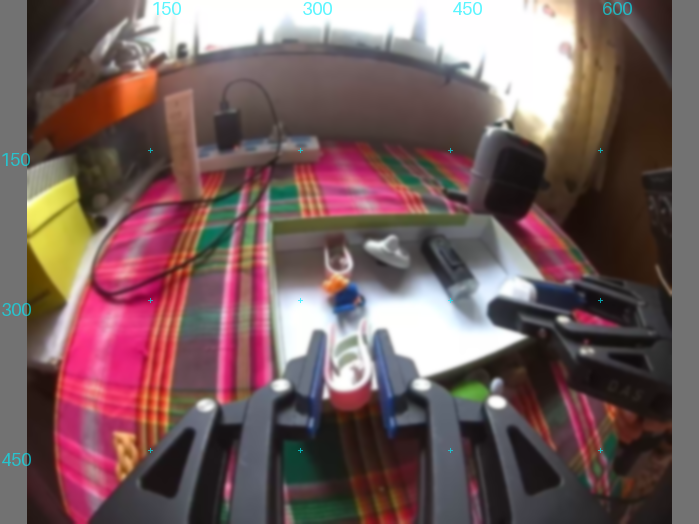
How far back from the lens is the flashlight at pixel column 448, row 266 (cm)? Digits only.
20.5
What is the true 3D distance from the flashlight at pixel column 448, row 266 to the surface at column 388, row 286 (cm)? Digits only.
5.6
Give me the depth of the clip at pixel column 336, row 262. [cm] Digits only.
19.8
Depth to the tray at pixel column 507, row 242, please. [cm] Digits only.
23.0
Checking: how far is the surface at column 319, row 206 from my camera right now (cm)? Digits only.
27.6
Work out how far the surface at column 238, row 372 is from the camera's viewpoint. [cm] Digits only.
14.2
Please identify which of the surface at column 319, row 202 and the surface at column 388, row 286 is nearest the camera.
surface at column 388, row 286
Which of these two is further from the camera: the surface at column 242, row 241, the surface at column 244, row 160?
surface at column 244, row 160
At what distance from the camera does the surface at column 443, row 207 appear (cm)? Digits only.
31.2
